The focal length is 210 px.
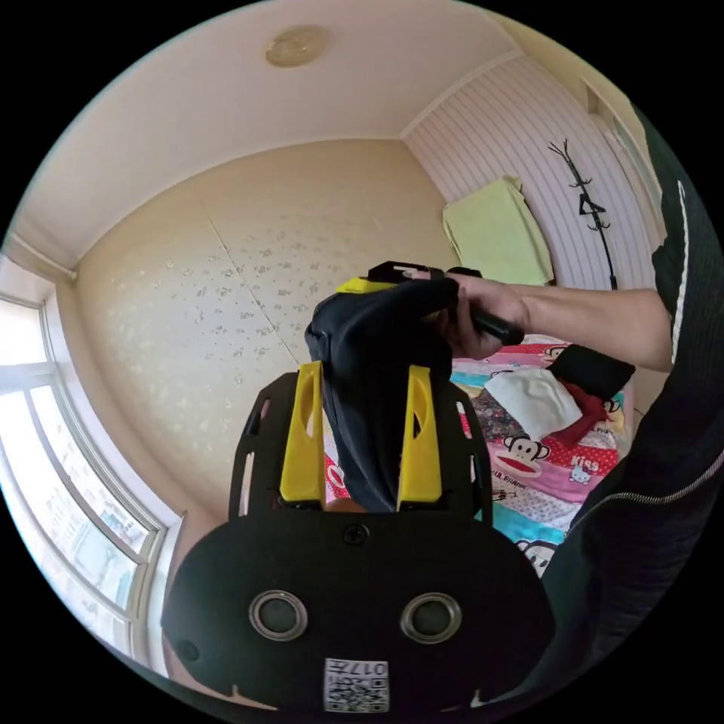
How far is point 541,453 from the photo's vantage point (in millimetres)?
783

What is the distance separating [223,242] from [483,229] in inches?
132.42

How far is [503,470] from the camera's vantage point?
0.862 m

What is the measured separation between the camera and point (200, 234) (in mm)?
1503

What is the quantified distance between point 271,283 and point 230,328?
602 millimetres

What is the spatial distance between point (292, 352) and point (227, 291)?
2.960ft

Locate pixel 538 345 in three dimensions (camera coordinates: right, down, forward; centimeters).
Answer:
(141.3, -18.9, 139.4)

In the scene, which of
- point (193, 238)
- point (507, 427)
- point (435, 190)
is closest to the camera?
point (507, 427)

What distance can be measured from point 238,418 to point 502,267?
3.864 meters

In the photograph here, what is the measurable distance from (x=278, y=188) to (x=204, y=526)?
3694mm

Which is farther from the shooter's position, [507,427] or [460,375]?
[460,375]

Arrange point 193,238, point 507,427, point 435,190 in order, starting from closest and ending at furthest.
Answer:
point 507,427 < point 193,238 < point 435,190

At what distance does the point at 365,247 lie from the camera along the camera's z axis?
2.342 metres

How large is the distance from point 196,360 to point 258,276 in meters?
1.014

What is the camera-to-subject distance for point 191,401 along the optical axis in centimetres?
159.8

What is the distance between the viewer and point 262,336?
6.232 ft

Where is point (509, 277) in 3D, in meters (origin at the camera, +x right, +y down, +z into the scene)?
(2.103, -1.329, 2.516)

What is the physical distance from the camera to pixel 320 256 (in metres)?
2.120

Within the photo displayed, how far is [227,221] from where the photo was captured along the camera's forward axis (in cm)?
161.6

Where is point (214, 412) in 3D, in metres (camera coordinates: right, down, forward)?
(-1.448, 0.414, 1.705)

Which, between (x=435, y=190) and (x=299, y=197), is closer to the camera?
(x=299, y=197)

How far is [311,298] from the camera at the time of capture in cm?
211.1

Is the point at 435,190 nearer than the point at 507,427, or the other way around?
the point at 507,427
